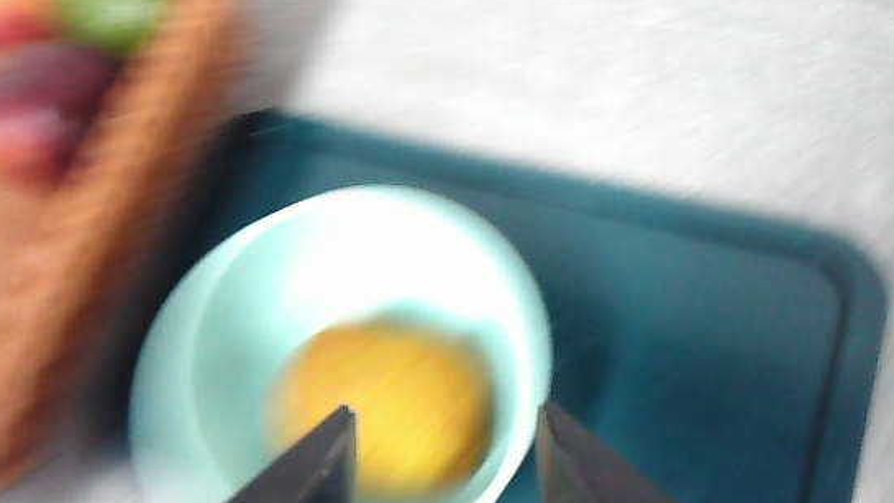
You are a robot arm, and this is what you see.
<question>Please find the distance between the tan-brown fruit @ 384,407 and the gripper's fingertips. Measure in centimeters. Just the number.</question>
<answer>11.0</answer>
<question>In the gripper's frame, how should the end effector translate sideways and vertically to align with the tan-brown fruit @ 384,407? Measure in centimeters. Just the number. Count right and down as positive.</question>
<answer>[-1.9, 5.6]</answer>
